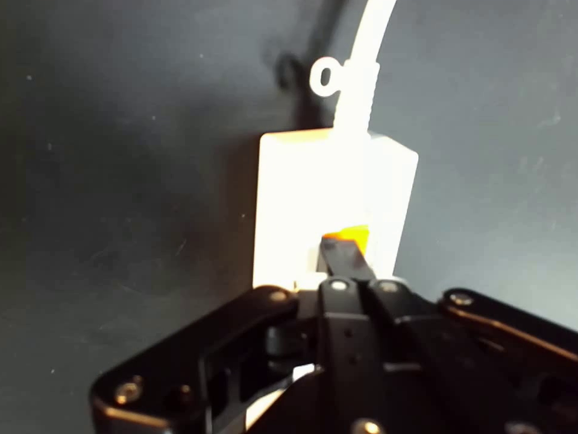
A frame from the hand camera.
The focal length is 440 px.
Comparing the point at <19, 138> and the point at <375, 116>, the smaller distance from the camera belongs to the point at <19, 138>.
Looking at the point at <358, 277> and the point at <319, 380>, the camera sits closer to the point at <319, 380>.
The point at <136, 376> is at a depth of 3.4 inches.
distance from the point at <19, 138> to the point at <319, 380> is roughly 4.7 inches
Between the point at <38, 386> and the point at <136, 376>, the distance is 4.9 inches.
